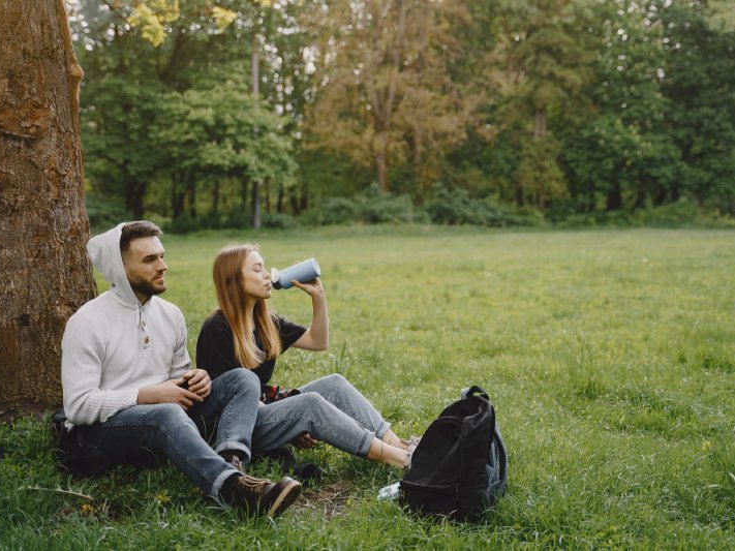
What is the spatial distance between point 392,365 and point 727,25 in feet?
121

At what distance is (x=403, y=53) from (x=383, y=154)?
5.19 m

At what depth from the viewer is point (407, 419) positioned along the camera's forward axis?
5.07 m

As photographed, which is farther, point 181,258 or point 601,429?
point 181,258

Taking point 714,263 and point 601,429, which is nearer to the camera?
point 601,429

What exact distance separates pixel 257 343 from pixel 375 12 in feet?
98.9

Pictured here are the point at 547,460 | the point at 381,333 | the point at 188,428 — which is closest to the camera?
the point at 188,428

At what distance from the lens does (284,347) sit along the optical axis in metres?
4.54

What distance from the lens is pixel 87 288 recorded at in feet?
14.3

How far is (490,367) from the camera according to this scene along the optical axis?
259 inches

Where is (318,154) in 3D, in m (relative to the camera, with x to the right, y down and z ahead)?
(-2.94, -7.31, 39.04)

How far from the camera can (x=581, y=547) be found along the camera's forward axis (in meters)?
3.13

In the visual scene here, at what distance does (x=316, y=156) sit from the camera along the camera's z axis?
3910cm

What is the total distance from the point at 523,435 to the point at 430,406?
0.93m

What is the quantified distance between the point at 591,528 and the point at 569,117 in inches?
1504

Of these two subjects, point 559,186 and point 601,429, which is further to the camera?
point 559,186

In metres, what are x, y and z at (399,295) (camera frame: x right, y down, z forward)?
(0.57, 0.35, 11.48)

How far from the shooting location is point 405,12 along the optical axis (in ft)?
104

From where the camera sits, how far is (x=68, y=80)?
4324 millimetres

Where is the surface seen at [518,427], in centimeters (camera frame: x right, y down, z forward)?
(111, 112, 477)

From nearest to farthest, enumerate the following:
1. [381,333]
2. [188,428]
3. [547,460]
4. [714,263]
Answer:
[188,428]
[547,460]
[381,333]
[714,263]

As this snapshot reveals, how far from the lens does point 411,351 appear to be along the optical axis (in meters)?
7.32

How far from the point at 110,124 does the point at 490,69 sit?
2010 cm
